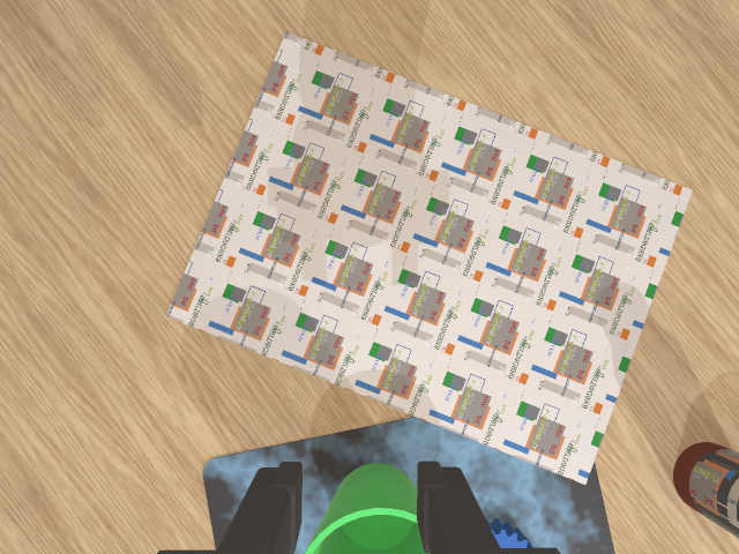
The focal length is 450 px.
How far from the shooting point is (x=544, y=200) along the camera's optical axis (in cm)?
30.3

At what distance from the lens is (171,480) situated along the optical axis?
29.4 cm

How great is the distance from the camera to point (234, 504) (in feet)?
0.956

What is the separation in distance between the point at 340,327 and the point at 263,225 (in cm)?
8.5

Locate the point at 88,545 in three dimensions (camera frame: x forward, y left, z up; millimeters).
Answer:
(291, 182, -174)

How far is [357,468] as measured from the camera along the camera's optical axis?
0.293 metres

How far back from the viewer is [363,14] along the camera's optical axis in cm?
31.2

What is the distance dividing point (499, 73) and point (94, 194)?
289 millimetres

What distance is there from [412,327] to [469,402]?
2.42 inches

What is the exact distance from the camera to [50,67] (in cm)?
30.9

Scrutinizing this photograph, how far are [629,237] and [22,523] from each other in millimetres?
442

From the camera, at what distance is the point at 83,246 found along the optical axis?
0.991ft

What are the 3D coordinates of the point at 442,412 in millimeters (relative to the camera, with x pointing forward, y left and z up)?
(295, -48, -89)

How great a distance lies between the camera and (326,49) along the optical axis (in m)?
0.308

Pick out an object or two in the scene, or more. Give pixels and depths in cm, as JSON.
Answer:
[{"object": "cup", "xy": [370, 499], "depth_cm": 21.8}]
